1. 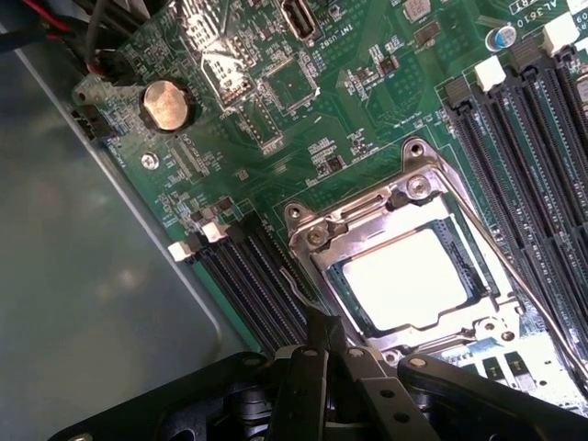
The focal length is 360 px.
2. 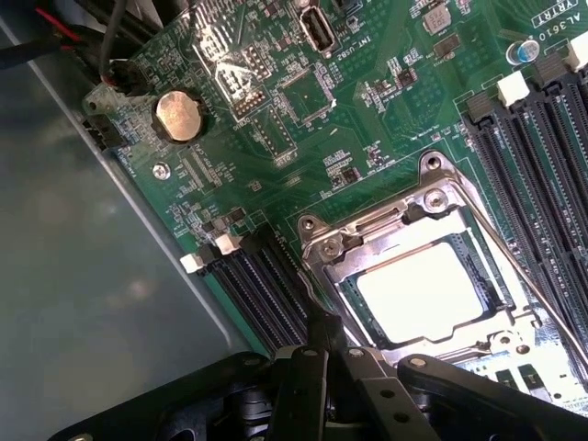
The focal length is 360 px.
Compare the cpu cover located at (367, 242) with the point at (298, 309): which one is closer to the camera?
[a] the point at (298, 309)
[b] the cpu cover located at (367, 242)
b

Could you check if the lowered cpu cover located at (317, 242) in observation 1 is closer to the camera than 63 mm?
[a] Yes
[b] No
b

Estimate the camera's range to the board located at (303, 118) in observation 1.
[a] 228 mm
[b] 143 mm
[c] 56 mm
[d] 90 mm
b

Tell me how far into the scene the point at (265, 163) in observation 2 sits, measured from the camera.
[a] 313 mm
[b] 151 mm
b

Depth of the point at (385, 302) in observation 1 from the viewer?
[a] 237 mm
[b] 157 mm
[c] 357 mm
b

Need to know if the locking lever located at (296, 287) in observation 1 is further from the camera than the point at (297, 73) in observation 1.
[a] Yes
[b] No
a

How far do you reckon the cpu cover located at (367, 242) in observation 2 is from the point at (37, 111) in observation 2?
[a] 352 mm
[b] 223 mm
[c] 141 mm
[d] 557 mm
c

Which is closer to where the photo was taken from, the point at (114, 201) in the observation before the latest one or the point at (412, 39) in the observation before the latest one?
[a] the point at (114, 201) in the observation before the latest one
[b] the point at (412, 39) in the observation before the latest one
b

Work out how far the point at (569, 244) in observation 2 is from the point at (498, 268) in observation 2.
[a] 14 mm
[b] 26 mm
b

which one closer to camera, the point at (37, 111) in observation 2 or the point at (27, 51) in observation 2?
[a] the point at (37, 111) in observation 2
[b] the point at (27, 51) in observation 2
b

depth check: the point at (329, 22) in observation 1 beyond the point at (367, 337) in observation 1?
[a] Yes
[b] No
b

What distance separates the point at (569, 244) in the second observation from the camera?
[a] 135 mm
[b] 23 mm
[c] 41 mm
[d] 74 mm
a

